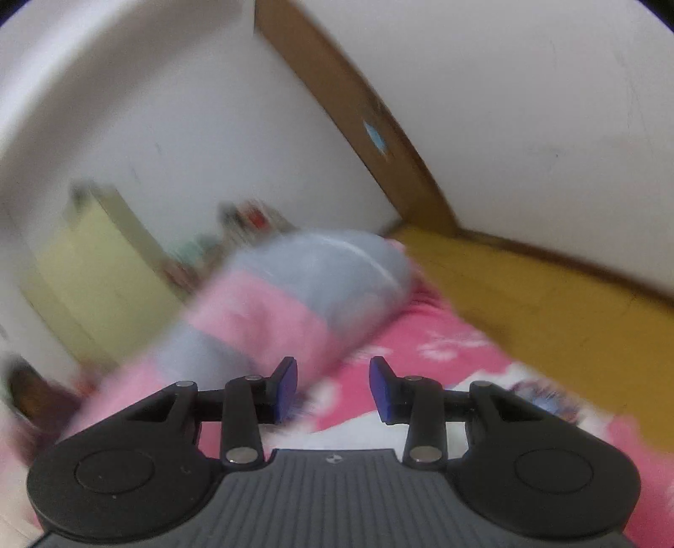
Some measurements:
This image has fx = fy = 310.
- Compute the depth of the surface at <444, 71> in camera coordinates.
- ~80.7 cm
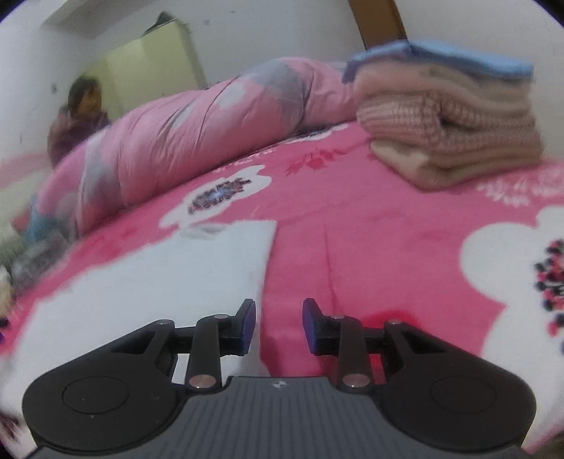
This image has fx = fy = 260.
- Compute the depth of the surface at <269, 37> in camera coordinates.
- ~192.7 cm
